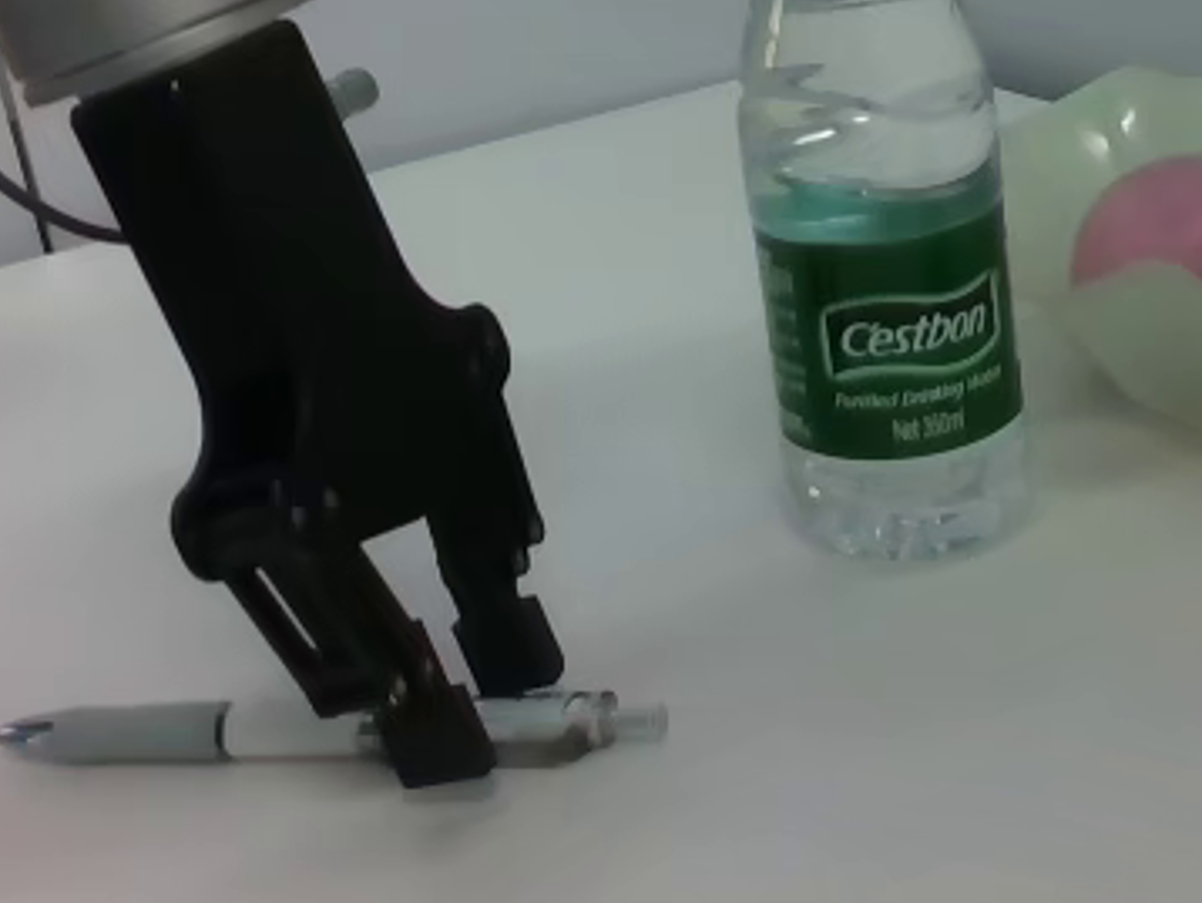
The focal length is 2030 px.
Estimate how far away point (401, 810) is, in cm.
41.3
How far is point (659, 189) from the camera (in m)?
0.804
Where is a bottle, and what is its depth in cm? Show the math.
Location: (881, 223)
Edge pixels: (743, 187), (997, 161)
Span in the image = sqrt((997 - 743)^2 + (187 - 161)^2) = 255 px
Actual span: about 5.8 cm
Depth = focal length * actual span / span in the image = 2030 * 5.8 / 255 = 46.2 cm
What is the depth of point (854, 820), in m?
0.389
